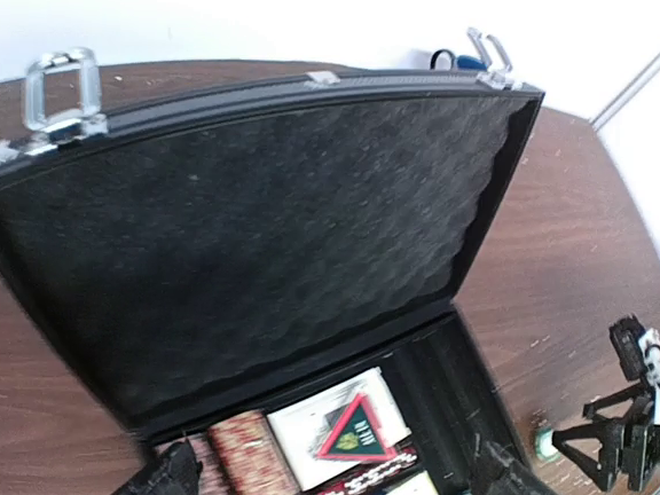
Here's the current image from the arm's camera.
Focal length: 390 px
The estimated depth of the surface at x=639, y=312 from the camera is 470 mm.
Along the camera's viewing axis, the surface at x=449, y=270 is 317 mm out.
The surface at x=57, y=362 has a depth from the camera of 258 mm.
